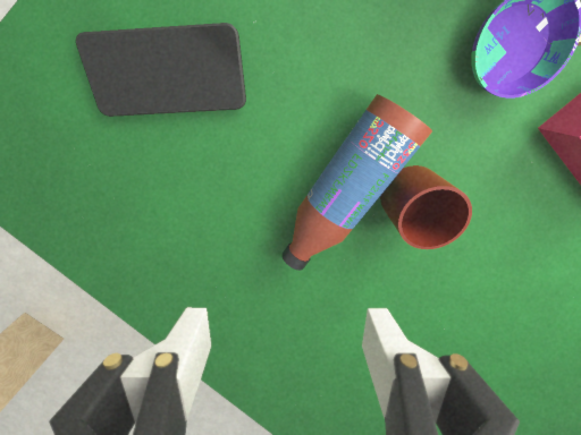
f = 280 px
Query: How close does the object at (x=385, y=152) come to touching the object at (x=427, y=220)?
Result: 1.2 cm.
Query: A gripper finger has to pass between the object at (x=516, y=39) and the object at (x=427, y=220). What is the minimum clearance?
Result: 7.9 cm.
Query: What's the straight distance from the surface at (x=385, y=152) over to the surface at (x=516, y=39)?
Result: 15.2 cm.
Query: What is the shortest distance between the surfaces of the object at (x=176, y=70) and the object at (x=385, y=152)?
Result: 9.7 cm.
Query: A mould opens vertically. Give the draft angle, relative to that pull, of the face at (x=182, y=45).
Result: 90°.
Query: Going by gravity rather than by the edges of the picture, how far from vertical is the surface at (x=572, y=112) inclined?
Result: 0°.
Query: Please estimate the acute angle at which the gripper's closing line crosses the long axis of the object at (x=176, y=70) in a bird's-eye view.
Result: 4°.
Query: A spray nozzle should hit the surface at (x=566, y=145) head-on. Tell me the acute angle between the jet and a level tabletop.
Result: 0°.
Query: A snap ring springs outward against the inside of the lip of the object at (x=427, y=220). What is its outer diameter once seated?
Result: 5.9 cm.
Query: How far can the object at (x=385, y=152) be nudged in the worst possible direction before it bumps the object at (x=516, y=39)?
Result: 5.5 cm.
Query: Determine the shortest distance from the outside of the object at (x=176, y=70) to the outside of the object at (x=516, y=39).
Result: 19.5 cm.
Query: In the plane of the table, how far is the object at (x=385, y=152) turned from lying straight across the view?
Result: 59°.
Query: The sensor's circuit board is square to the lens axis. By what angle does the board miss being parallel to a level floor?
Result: 27°.
